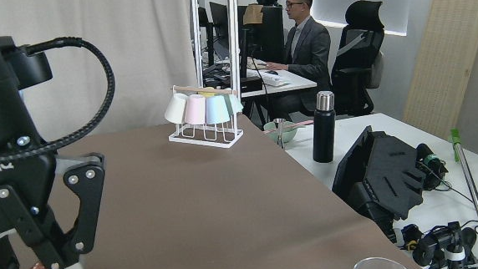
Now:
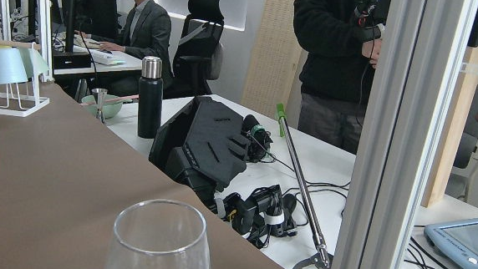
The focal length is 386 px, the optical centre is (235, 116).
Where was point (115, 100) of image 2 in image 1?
[291, 127]
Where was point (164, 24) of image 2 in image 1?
[323, 41]
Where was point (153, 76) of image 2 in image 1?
[326, 109]
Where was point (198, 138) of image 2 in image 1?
[376, 173]
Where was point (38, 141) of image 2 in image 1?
[243, 171]
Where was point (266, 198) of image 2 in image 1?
[446, 236]
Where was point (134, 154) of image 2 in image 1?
[320, 186]
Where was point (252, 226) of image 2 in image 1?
[432, 259]
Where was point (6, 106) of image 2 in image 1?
[214, 139]
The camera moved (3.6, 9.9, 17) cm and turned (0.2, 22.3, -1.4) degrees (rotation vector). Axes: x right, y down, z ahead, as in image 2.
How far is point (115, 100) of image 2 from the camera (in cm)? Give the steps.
Match in image 1: (291, 127)
Lens distortion: small
Corrected for the turn = (291, 127) rotated by (-0.2, -22.3, 1.4) degrees = (138, 128)
Parallax in y = 128 - 100 = 28 px
Pixels from centre = 128 - 116 = 12 px
Depth = (focal length * move down - pixels from centre * move ahead) / parallax = (386 * 9.9 - 12 * 17) / 28 = (3821.4 - 204) / 28 = 3617.4 / 28 = 129.2 cm
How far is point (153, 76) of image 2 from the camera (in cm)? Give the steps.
Match in image 1: (326, 109)
Lens distortion: small
Corrected for the turn = (326, 109) rotated by (-0.2, -22.3, 1.4) degrees = (174, 111)
Parallax in y = 111 - 76 = 35 px
Pixels from centre = 111 - 116 = -5 px
Depth = (focal length * move down - pixels from centre * move ahead) / parallax = (386 * 9.9 - (-5) * 17) / 35 = (3821.4 - (-85)) / 35 = 3906.4 / 35 = 111.6 cm
